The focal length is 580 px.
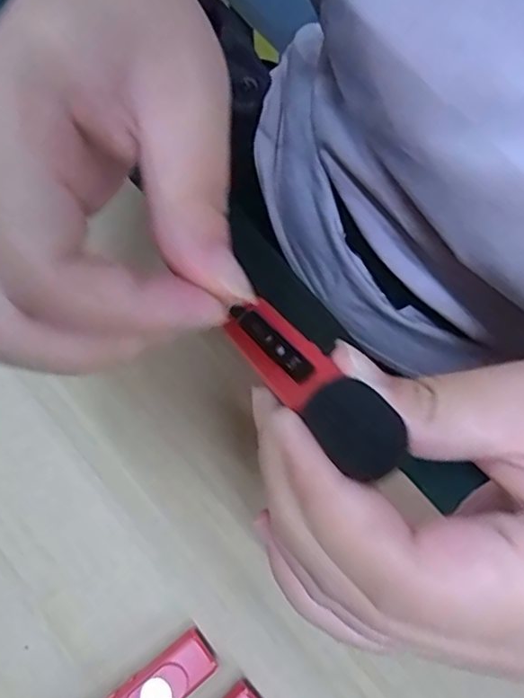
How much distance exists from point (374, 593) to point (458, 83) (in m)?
0.188

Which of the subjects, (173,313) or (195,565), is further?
(195,565)

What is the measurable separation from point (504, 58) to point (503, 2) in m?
0.018

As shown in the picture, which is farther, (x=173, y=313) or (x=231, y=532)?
(x=231, y=532)

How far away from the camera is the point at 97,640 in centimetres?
21.3

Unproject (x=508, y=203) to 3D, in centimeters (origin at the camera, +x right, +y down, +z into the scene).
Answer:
(9.4, -5.7, 23.4)

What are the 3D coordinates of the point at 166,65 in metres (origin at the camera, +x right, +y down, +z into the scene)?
(-0.023, -0.067, 0.131)

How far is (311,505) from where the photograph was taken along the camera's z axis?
0.132 metres

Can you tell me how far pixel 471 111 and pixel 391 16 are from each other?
5.0cm

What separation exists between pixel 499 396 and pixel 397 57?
15.8 centimetres

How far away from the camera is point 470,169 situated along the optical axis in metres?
0.236

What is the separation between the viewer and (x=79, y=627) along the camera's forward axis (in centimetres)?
21.4

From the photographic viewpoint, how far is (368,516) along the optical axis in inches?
4.80

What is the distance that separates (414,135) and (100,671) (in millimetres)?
245

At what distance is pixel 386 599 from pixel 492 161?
175 mm

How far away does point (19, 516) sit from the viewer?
21.8 cm

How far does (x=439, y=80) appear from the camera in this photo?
22.7 cm

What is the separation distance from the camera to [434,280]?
33.3 centimetres

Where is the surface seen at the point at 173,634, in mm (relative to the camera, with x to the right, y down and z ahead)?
(-34, 106, 217)

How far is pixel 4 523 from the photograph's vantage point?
217mm
